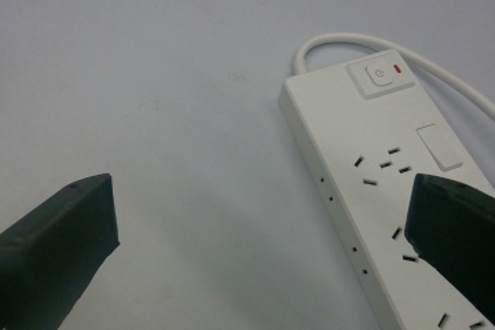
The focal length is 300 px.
Keeping the camera still, which direction would the white power strip have to move to be centred left-to-right in the image? Answer left or right. Answer in JSON. -> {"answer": "left"}
To reach the white power strip, which vertical direction in the picture must the small red indicator travel? Answer in JSON. -> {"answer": "down"}
Does the square white push button need moving right or left to be centred horizontally in the frame? Answer in JSON. -> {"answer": "left"}
